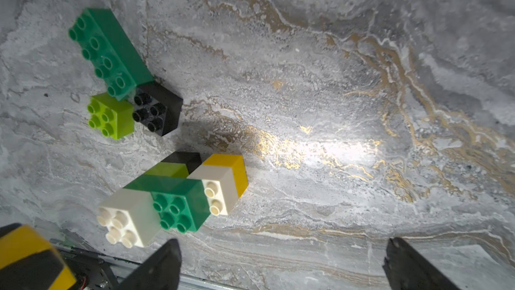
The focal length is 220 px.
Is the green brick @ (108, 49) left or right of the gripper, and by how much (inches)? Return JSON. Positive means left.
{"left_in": 5.8}
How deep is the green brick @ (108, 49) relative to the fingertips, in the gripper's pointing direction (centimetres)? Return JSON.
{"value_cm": 12.1}
